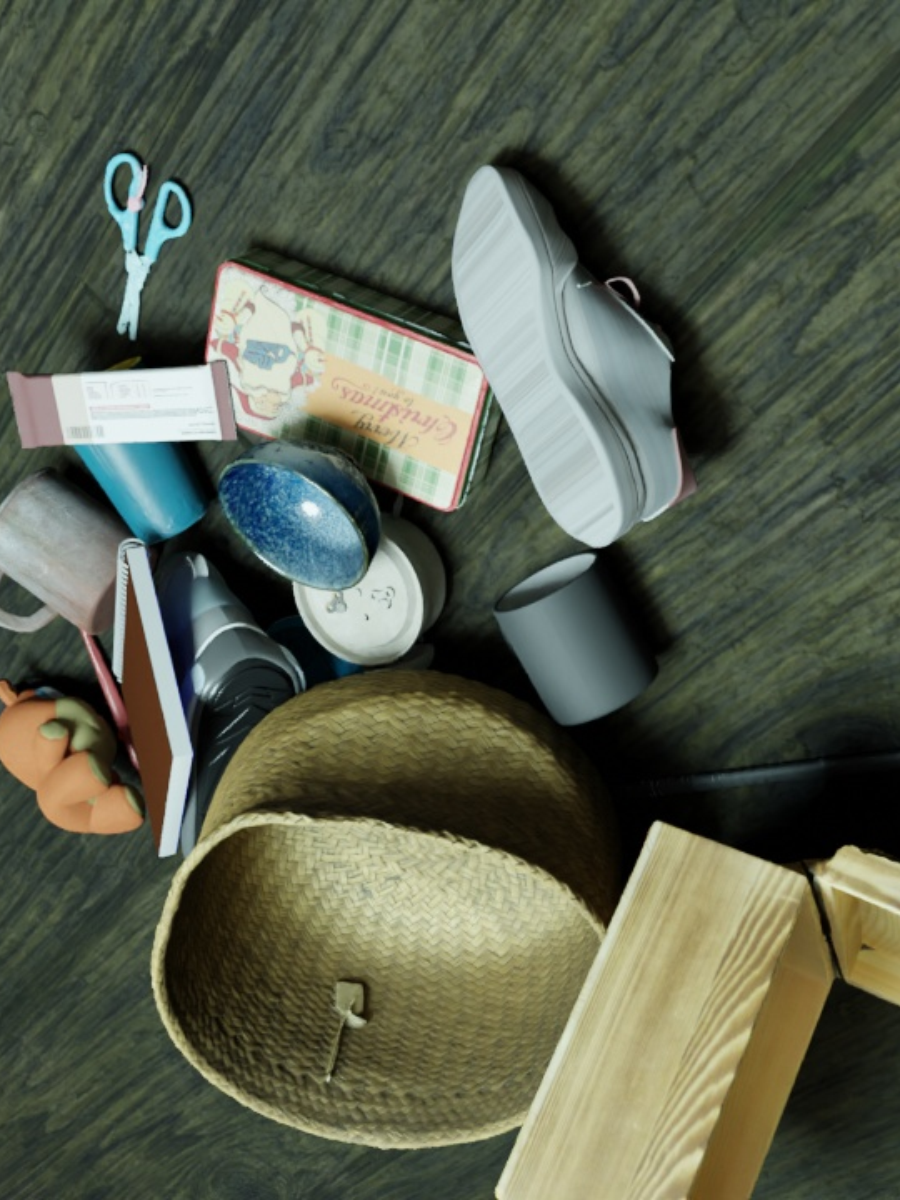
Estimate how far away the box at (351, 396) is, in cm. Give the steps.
Opposite edges: (208, 321), (491, 435)
Physical span across the view ~ 20.1 cm
Span in pixels = sqrt((491 - 208)**2 + (435 - 321)**2) = 305 px
Focal length ~ 1530 px
Distance = focal length * physical span / span in pixels = 1530 * 20.1 / 305 = 100.8 cm
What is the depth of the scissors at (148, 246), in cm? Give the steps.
Opposite edges: (117, 153), (135, 339)
Physical span across the view ~ 13.1 cm
Span in pixels = sqrt((135 - 117)**2 + (339 - 153)**2) = 187 px
Distance = focal length * physical span / span in pixels = 1530 * 13.1 / 187 = 107.2 cm
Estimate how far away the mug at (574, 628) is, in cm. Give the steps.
Opposite edges: (537, 570), (611, 713)
Physical span across the view ~ 10.7 cm
Span in pixels = sqrt((611 - 537)**2 + (713 - 570)**2) = 161 px
Distance = focal length * physical span / span in pixels = 1530 * 10.7 / 161 = 101.7 cm
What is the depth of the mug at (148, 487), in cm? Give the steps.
Opposite edges: (89, 444), (158, 544)
Physical span across the view ~ 8.8 cm
Span in pixels = sqrt((158 - 89)**2 + (544 - 444)**2) = 121 px
Distance = focal length * physical span / span in pixels = 1530 * 8.8 / 121 = 111.3 cm
